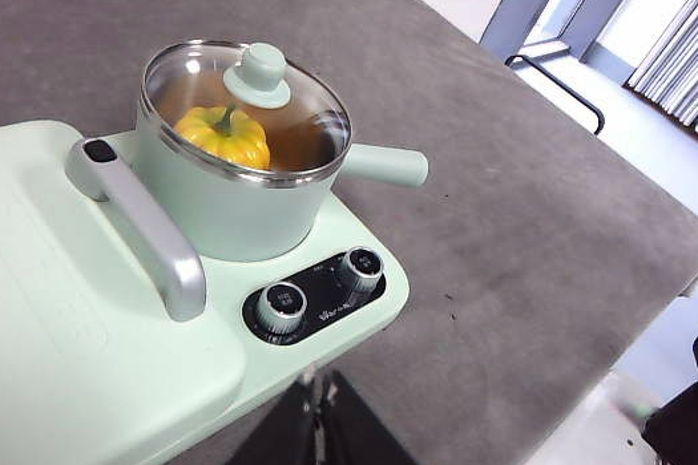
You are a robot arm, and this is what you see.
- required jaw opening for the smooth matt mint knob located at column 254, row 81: 43 millimeters.
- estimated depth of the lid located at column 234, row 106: 451 millimeters.
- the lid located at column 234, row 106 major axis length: 155 millimeters.
